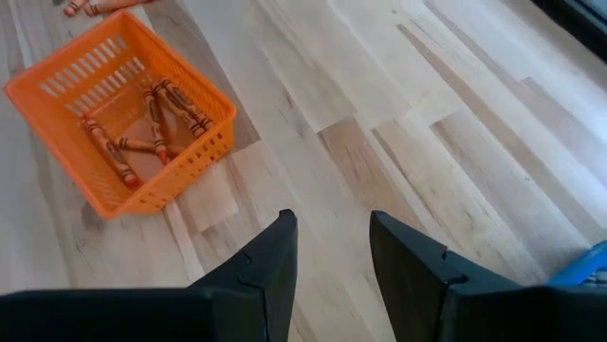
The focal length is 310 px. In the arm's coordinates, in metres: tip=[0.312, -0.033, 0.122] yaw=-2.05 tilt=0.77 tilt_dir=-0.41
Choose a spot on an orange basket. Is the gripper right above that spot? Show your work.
Orange basket: at (85, 81)
Going straight down, the gripper lands at: (335, 266)
Gap right in the image ≈ -0.214 m
Gap up in the image ≈ 0.151 m
Image right, in the arm's axes = (cos(yaw), sin(yaw)) = (cos(-2.05), sin(-2.05)) = (-0.461, -0.887)
Image up, in the arm's axes = (-sin(yaw), cos(yaw)) = (0.887, -0.461)
Move = gap right * image right + gap up * image up = -0.214 * (-0.461, -0.887) + 0.151 * (0.887, -0.461) = (0.233, 0.120) m
New position = tip + move = (0.312, -0.033) + (0.233, 0.120) = (0.545, 0.087) m
Distance to move = sqrt(0.233^2 + 0.120^2) = 0.262 m
Lined up (within 0.02 m)? 0.262 >= 0.02, so no
